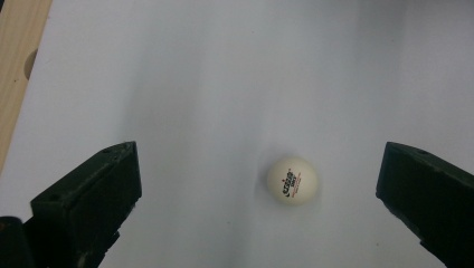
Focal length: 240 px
Operator: Can I get the width of the white ball?
Robot: It's about 1.5 in across.
